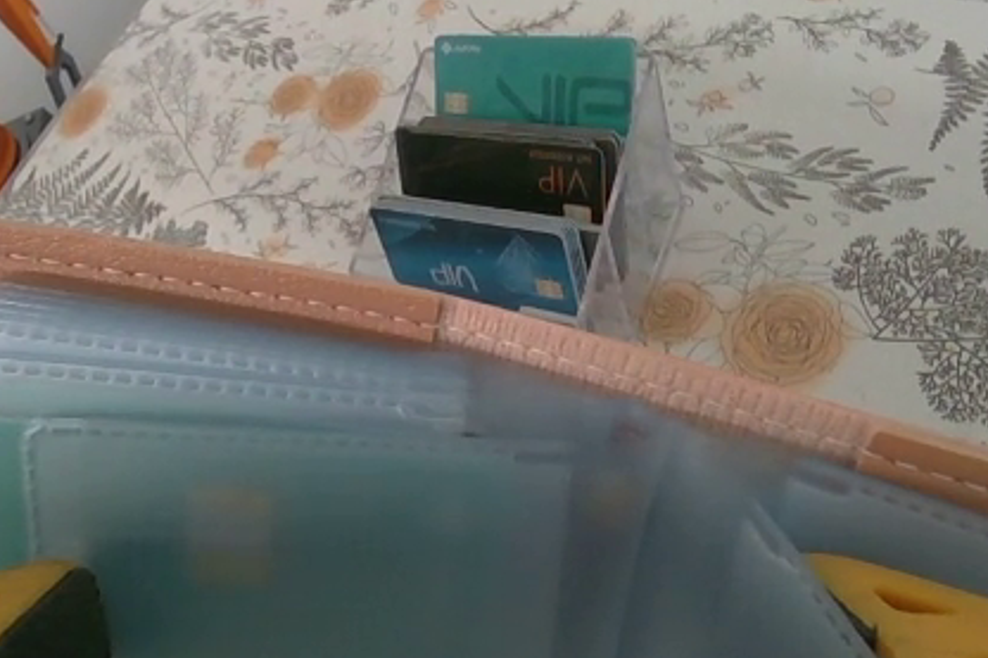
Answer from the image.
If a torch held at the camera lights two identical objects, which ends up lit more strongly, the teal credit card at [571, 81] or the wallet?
the wallet

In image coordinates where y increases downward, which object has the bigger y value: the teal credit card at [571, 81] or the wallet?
the wallet

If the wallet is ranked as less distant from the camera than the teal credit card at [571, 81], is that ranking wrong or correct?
correct

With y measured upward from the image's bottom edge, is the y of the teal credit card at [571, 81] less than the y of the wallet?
no

